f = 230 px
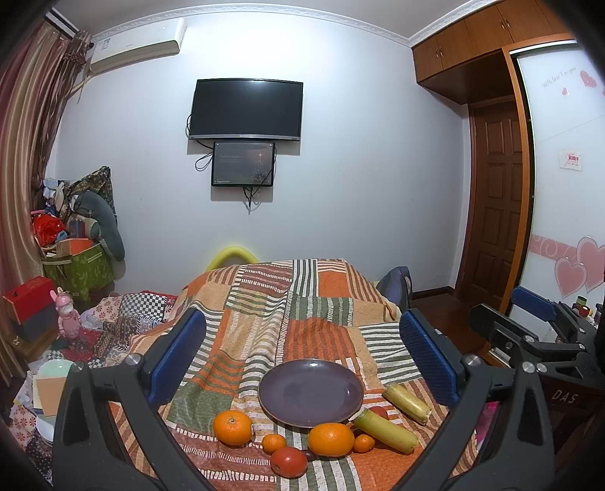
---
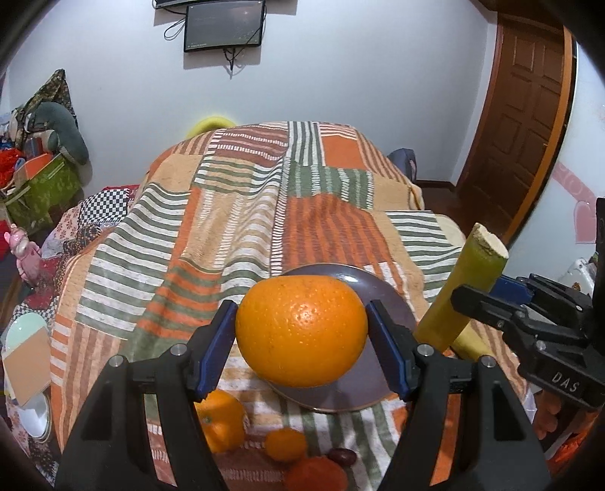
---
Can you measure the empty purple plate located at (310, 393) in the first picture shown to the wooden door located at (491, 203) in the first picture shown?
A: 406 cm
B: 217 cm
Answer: B
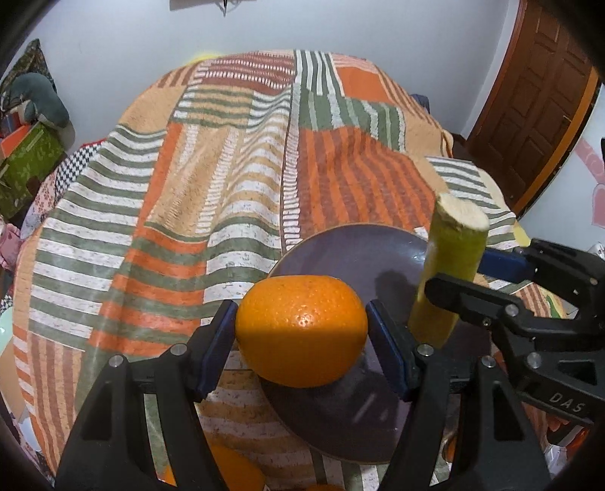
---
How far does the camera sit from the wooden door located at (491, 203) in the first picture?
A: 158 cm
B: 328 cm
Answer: A
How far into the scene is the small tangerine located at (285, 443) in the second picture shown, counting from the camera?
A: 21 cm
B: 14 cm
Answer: B
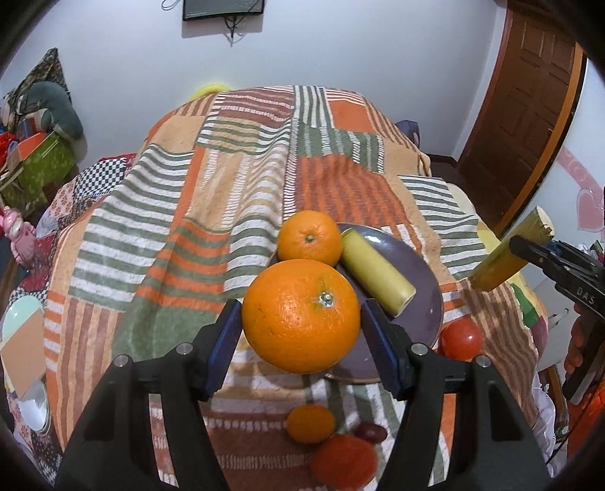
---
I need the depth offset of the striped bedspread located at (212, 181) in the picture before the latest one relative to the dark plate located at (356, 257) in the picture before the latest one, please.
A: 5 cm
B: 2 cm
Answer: A
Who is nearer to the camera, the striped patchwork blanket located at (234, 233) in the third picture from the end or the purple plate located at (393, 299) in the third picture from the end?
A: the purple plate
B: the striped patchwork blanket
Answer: A
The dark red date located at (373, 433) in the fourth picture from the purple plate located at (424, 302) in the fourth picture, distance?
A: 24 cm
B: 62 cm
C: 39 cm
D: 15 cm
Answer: D
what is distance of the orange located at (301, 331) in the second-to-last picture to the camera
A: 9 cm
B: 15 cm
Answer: A
